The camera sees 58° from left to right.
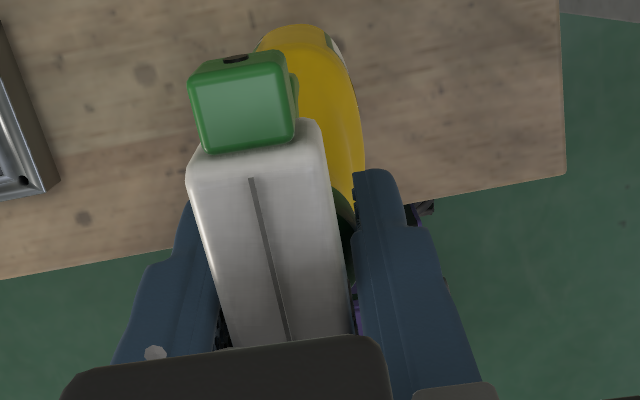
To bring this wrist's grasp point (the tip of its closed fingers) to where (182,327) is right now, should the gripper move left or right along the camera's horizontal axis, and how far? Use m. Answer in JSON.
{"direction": "left", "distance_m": 0.019}

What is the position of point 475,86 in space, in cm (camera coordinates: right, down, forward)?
(10.1, -7.3, 37.4)

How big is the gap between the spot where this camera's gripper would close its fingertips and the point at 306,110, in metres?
0.06

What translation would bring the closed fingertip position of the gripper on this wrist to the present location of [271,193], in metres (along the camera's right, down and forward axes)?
(-0.002, -0.008, -0.061)

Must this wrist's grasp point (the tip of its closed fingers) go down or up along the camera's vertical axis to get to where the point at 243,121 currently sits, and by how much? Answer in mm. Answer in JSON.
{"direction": "up", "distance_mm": 20}

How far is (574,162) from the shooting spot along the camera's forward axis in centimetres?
133.9

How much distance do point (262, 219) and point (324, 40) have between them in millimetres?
181

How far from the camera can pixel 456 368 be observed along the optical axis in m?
0.09

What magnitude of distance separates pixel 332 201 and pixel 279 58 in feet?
0.10

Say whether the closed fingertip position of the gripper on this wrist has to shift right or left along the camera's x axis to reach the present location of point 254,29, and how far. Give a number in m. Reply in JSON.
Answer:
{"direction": "left", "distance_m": 0.034}

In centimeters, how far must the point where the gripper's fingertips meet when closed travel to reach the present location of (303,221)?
5.9

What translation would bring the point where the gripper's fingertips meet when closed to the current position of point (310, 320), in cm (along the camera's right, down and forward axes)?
(0.5, 1.6, -4.9)

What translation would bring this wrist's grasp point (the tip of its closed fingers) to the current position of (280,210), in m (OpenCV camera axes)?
(0.000, -0.005, -0.060)

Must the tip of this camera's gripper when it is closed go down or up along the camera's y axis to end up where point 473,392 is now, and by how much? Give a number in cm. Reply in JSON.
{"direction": "down", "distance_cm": 2.1}

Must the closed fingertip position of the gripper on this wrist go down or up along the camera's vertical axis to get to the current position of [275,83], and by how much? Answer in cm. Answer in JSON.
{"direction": "up", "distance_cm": 2.5}

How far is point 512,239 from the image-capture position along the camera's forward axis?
1.41 m

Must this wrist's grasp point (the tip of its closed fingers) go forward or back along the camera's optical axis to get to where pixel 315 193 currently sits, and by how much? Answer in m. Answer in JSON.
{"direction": "back", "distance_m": 0.061}

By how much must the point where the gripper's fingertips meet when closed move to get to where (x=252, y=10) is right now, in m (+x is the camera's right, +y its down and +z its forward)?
(-0.035, -0.123, 0.198)

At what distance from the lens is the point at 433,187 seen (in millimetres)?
398

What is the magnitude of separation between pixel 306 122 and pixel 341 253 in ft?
0.09
